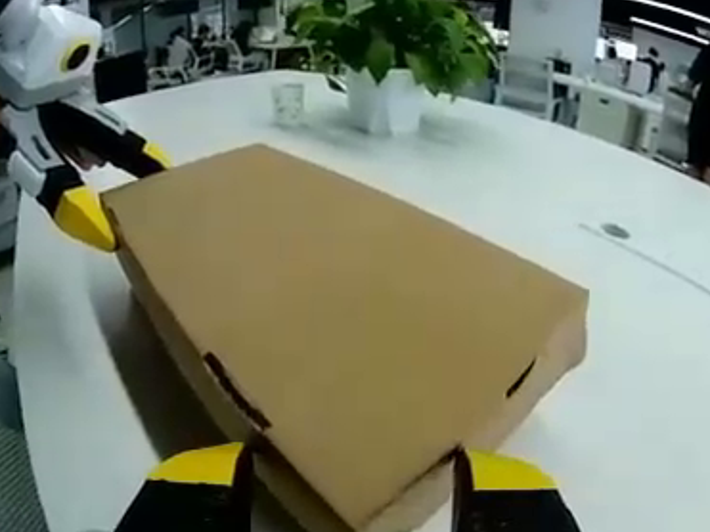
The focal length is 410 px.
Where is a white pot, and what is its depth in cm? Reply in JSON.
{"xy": [391, 104], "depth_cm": 67.9}
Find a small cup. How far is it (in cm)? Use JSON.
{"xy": [288, 104], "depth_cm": 74.9}
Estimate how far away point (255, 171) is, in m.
0.263
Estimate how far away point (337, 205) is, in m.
0.222
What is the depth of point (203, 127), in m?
0.799
